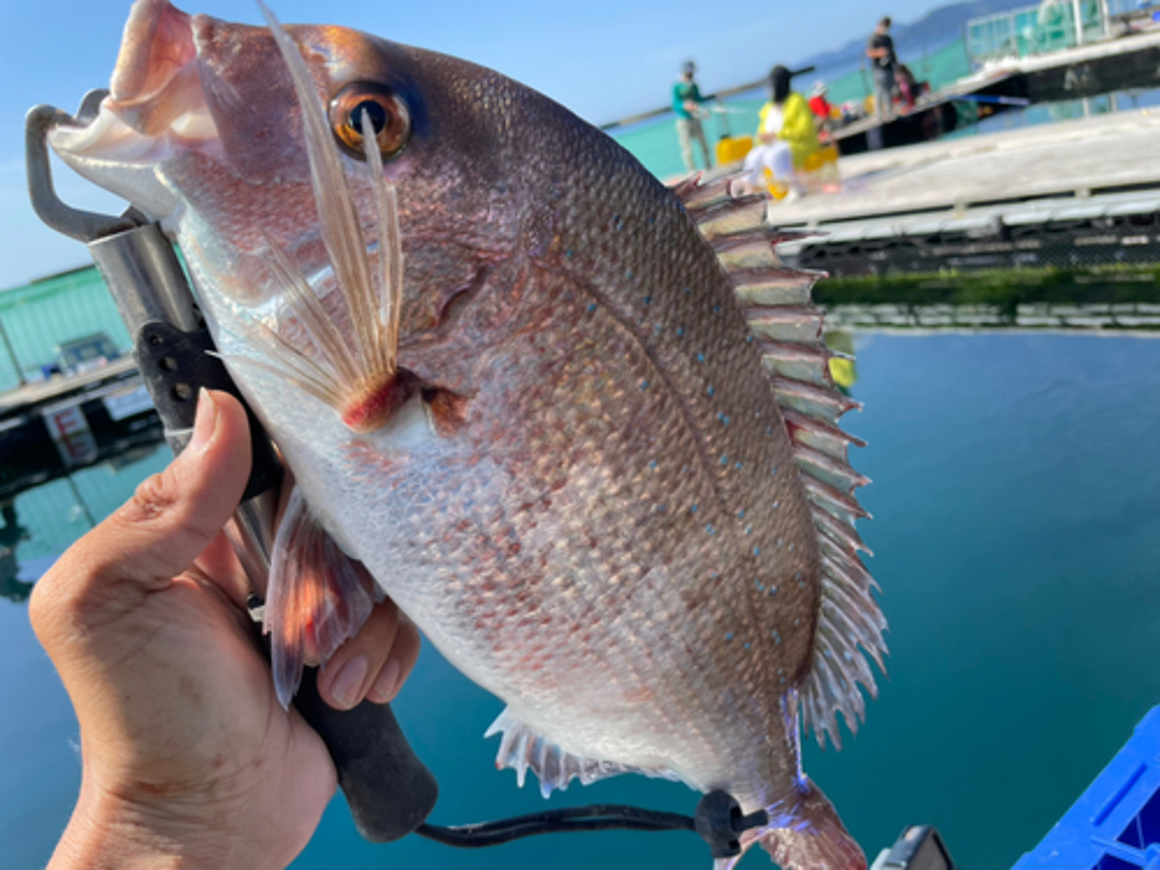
Q: what is the distance from camera to the black gripper handle at (344, 731) minus the distance to point (335, 469)
[cm] No need to be exact. Return JSON.
A: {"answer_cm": 4}
Q: Roughly how far is the black gripper handle at (344, 731) from the black lanyard cord at (611, 815) in the actual scene (cm)? No need to be exact. Return JSON.
A: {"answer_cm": 8}
Q: How far is the black lanyard cord from me, looking through this camera (cm)? No need to be exact. Return JSON.
A: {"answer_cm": 29}
Q: Judging from the image, how far is point (325, 525) from point (643, 495) (cm)? No need to be exact. Return JSON.
A: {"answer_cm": 7}
Q: What's the z-distance of point (325, 525) from the camera (cm)? No need to be exact. Return JSON.
A: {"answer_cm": 25}
Q: Find the depth of point (196, 407). [cm] No need to be exact. Return JSON.
A: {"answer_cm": 24}
Q: Q: distance between point (335, 469) and point (196, 407) (cm)? No need to be exact. Return JSON.
A: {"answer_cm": 4}
